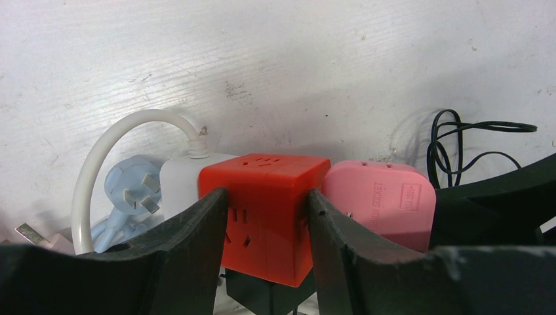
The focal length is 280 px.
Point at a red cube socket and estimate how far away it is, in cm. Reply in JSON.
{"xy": [269, 180], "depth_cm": 13.9}
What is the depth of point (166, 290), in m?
0.069
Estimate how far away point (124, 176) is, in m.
0.179
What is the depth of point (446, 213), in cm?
15.2
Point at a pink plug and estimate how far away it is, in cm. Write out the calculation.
Position in the image: (381, 193)
Opposite edges: (330, 168), (432, 219)
Size in the image = √((432 - 330)² + (219 - 168)²) = 114 px
Actual size ≈ 5.7 cm
Depth = focal length · actual size / size in the image = 280 · 5.7 / 114 = 14.0 cm
